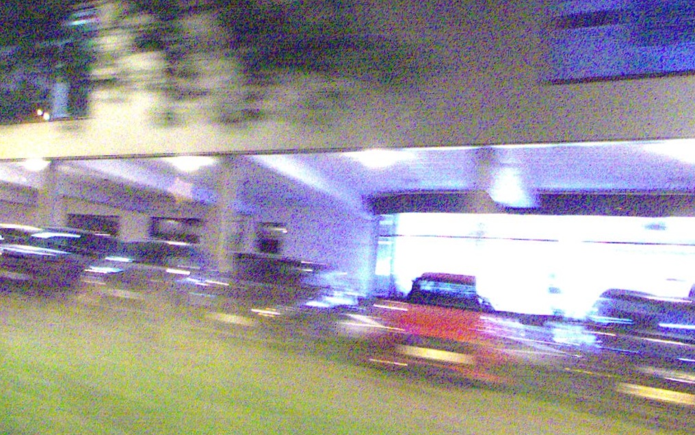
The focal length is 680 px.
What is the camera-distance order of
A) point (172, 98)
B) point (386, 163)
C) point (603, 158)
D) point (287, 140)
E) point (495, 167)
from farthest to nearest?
point (386, 163) → point (603, 158) → point (287, 140) → point (495, 167) → point (172, 98)

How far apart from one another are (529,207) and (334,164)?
6.51 m

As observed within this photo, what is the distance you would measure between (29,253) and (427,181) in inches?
481

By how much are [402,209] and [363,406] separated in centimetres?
1693

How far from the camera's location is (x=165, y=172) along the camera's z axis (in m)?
22.4

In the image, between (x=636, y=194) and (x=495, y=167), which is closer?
(x=495, y=167)

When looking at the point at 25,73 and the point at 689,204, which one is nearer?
the point at 25,73

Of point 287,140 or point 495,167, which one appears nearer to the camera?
point 495,167

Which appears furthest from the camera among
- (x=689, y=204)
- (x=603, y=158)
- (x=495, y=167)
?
(x=689, y=204)

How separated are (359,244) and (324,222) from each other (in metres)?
1.84

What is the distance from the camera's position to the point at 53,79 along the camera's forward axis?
7.83m

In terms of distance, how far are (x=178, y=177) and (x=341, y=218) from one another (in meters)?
8.33

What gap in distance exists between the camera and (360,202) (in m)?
24.7

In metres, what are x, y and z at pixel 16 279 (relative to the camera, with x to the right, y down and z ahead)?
(-6.23, 1.11, 12.04)

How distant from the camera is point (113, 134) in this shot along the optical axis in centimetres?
1693

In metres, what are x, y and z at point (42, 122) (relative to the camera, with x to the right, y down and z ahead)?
(-8.38, -2.53, 17.92)

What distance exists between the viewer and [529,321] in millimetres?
21402

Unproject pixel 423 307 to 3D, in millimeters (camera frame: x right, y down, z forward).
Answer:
(1019, 1184, 9349)

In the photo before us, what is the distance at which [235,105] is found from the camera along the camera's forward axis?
273 inches

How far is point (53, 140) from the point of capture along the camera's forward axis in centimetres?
1781

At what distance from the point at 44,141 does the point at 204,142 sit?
5435 millimetres

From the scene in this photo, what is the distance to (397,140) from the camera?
1381 centimetres

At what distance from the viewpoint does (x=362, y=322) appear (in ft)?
55.8
